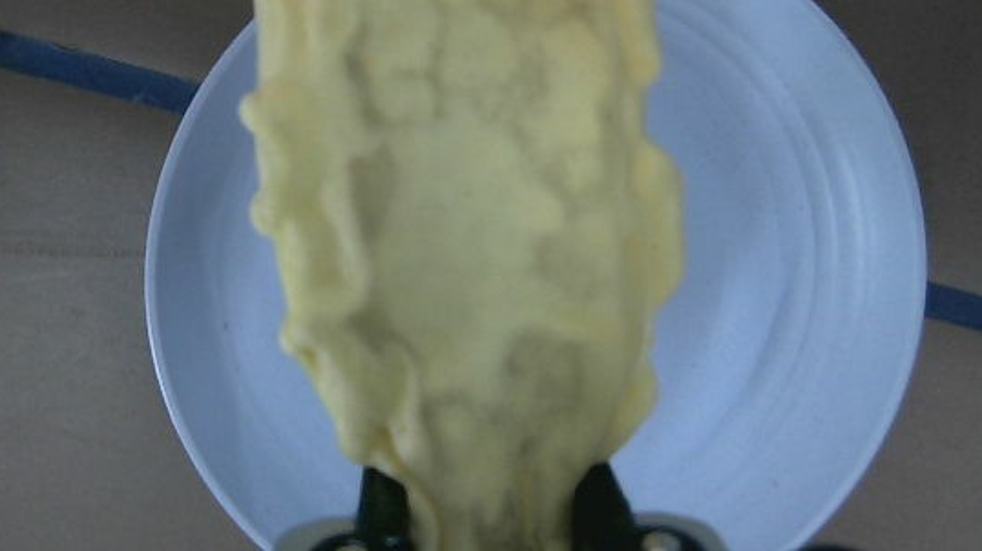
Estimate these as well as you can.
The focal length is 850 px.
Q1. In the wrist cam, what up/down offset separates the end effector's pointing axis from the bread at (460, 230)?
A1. Up 5.4cm

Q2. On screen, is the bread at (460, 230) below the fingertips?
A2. No

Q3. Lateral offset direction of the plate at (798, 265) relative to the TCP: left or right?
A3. Right

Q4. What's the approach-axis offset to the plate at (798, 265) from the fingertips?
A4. Around 8.1cm

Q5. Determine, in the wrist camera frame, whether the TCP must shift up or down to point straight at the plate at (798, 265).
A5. Up

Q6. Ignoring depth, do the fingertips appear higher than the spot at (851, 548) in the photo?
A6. Yes

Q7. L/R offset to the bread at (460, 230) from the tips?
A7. Left 0.6cm

